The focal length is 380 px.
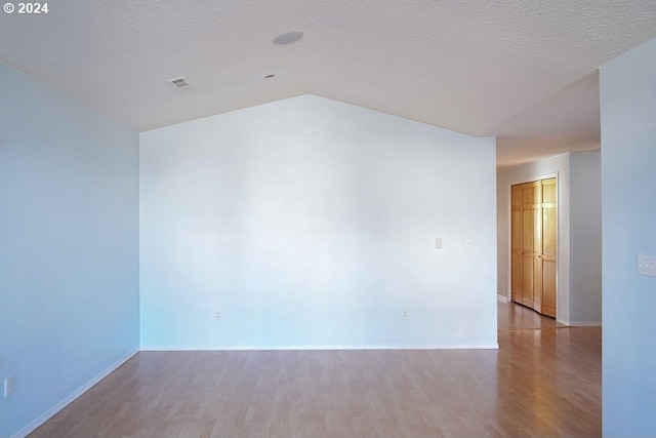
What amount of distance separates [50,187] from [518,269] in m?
7.04

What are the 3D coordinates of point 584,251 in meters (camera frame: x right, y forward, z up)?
(3.59, 5.36, -0.46)

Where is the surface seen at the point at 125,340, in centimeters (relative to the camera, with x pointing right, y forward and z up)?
(-215, 407, -129)

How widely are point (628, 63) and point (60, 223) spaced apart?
13.1 feet

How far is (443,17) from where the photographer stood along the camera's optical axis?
2246 millimetres

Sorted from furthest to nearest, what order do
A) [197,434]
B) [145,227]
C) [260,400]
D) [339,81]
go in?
[145,227]
[339,81]
[260,400]
[197,434]

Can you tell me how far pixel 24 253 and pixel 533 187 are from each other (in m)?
6.74

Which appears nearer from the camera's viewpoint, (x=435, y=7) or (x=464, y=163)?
(x=435, y=7)

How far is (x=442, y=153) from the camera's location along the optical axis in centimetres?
449

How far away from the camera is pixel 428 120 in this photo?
4.30 m

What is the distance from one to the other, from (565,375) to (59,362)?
4350 mm

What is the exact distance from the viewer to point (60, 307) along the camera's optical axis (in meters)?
2.96

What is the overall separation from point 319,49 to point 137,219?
2839 millimetres

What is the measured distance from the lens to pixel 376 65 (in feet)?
10.3

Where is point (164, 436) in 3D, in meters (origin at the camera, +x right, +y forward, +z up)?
(-1.10, 2.57, -1.46)

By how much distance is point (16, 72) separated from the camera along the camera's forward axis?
8.26 ft

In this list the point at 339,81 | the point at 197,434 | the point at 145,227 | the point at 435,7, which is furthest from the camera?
the point at 145,227

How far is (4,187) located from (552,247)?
646cm

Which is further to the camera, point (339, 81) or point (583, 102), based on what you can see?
point (339, 81)

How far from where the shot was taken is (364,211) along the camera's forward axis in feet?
14.7

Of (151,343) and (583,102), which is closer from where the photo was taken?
(583,102)

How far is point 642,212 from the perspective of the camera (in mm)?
2127

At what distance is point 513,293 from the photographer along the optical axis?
23.6 ft
